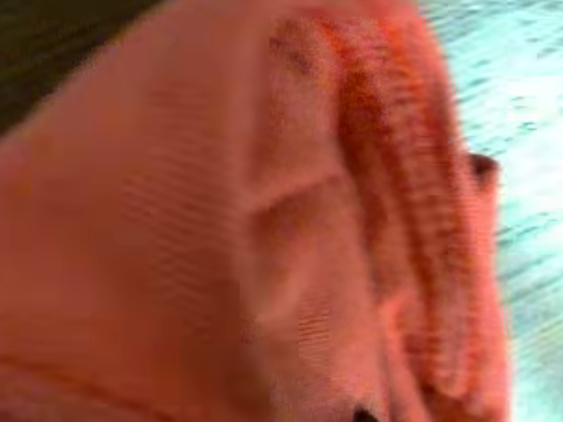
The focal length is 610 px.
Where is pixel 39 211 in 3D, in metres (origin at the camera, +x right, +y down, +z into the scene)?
(-0.032, 0.000, 0.079)

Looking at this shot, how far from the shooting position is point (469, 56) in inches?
5.07

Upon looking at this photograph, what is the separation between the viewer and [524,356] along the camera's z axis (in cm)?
17.4

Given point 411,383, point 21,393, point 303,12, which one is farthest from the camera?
point 411,383

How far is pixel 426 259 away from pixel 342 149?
0.99 inches

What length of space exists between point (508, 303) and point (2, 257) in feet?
0.43

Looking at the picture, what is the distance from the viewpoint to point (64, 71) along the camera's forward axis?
0.10 metres

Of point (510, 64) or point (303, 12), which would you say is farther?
point (510, 64)

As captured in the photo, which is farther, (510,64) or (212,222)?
(510,64)

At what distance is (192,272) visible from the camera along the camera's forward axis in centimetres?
8.0

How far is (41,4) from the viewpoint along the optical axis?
100 millimetres

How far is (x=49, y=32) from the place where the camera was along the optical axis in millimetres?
102

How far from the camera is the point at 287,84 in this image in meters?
0.09

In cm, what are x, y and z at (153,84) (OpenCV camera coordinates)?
(-1.8, -1.7, 8.3)

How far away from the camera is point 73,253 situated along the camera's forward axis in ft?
0.26

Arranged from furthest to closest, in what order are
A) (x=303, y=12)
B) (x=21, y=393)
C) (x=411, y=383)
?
(x=411, y=383) > (x=303, y=12) > (x=21, y=393)

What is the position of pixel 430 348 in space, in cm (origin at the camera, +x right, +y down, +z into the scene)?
(2.8, 2.6, 11.3)

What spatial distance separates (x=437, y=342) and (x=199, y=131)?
0.06 metres

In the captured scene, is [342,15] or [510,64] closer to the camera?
[342,15]

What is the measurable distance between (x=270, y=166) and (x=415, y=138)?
0.03 m

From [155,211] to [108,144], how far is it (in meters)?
0.01

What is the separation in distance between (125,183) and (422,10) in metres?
0.07

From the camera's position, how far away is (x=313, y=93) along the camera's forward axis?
96mm
